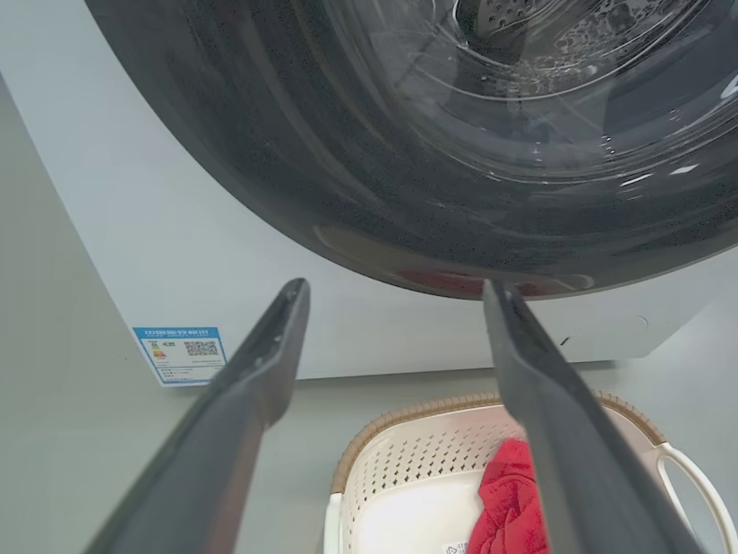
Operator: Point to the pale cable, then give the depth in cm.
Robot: I can't spot any pale cable.
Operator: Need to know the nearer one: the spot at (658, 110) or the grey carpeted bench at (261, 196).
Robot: I don't see any grey carpeted bench in this image.
Operator: Any basket in view? Yes or no?
Robot: Yes
